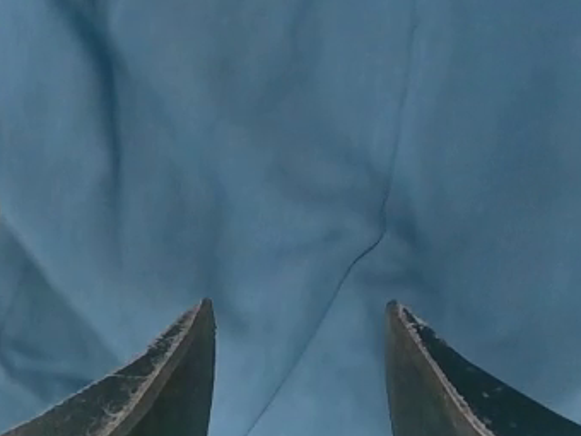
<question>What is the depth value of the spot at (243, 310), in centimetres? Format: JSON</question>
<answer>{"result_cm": 20.4}</answer>
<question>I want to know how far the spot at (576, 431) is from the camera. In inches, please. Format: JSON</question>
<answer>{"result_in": 3.2}</answer>
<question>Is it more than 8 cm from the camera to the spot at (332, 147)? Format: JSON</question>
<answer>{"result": true}</answer>
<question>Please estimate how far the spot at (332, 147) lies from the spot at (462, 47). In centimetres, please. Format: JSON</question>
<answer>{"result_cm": 4.6}</answer>
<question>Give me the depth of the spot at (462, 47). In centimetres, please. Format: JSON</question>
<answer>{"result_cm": 18.5}</answer>
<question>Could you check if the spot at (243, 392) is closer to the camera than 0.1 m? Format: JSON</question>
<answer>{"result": false}</answer>
